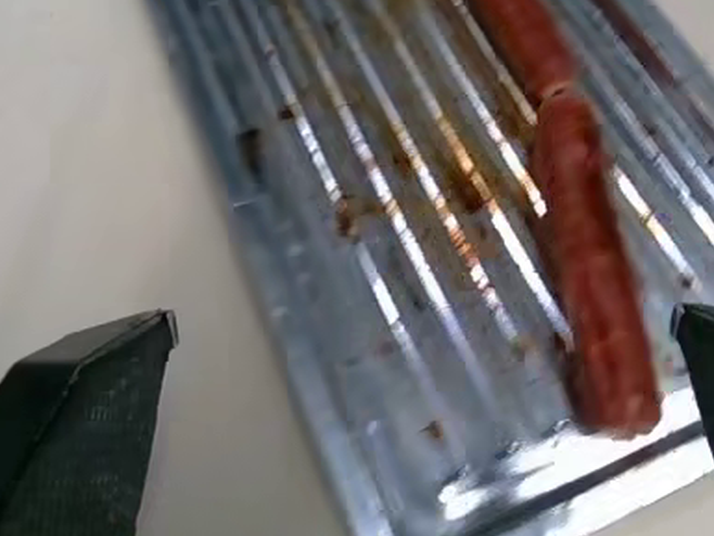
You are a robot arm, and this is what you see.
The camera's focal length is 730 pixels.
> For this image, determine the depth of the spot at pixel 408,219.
I'd estimate 19cm.
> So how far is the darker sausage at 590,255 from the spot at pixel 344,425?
Straight line: 7cm.
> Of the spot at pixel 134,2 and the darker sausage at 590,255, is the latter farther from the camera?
no
